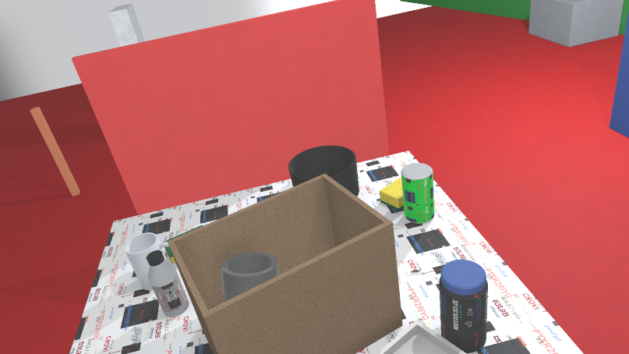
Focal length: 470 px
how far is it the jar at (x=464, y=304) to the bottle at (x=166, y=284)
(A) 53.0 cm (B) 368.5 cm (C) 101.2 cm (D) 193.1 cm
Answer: A
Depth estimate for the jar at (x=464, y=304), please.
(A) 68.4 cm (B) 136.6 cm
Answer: A
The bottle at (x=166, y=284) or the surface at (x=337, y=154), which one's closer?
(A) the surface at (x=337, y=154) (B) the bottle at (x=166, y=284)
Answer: B
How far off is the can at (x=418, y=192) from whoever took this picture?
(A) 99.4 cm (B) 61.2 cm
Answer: A
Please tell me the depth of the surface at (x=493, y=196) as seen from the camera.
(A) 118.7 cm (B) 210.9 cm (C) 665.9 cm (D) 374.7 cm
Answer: B
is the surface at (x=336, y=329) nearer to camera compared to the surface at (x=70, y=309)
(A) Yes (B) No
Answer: A
